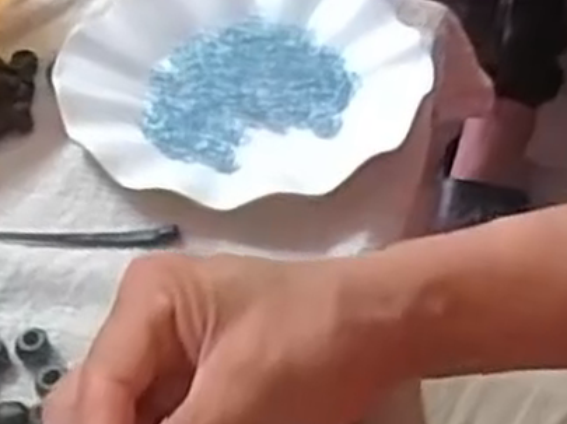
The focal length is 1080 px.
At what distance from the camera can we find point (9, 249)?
496mm

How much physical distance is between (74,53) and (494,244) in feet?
0.880

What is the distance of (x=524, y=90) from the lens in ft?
3.911

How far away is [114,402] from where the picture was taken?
33.7 cm

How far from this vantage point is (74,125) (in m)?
0.525

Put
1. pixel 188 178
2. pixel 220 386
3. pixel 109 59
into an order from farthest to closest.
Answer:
pixel 109 59, pixel 188 178, pixel 220 386

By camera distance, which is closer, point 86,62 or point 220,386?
point 220,386

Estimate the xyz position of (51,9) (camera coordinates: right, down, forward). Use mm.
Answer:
(-134, -117, 612)

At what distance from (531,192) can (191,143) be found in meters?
0.713

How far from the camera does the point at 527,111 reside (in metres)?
1.188

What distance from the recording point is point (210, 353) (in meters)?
0.344

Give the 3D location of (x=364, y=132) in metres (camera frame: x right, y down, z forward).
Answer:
(0.041, -0.040, 0.542)

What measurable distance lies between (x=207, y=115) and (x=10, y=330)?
15.2 centimetres

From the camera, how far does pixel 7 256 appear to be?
494 millimetres

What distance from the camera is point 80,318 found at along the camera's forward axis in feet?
1.542

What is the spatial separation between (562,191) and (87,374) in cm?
96.7

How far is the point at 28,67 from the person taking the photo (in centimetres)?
57.8

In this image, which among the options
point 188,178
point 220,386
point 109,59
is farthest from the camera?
point 109,59

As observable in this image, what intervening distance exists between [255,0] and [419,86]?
5.05 inches

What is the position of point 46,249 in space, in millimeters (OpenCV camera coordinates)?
(-110, 18, 498)

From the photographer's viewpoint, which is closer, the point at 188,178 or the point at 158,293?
the point at 158,293

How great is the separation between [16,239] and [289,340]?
0.205m

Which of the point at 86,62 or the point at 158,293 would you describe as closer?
the point at 158,293
